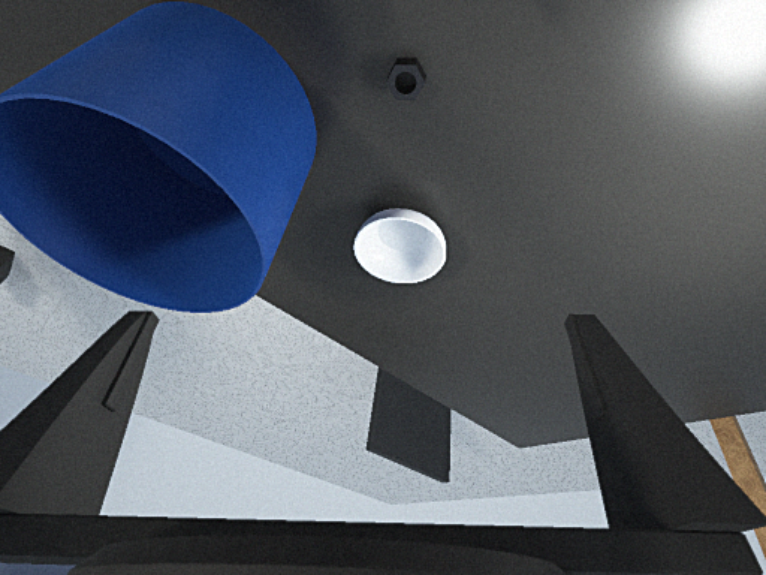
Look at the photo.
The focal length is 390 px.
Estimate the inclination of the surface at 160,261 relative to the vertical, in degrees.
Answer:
0°.
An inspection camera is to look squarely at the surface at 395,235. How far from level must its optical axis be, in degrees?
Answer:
90°.
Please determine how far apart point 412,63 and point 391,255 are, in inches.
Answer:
10 in.
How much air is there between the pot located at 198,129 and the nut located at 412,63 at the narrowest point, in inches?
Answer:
3 in.
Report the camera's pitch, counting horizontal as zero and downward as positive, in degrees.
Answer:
39°.
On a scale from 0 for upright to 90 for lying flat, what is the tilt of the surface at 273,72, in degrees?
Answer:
0°.
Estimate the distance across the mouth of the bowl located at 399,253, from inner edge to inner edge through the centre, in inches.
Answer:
4 in.
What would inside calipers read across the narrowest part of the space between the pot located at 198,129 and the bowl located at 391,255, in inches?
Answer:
3 in.
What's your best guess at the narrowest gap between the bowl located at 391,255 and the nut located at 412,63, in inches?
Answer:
5 in.
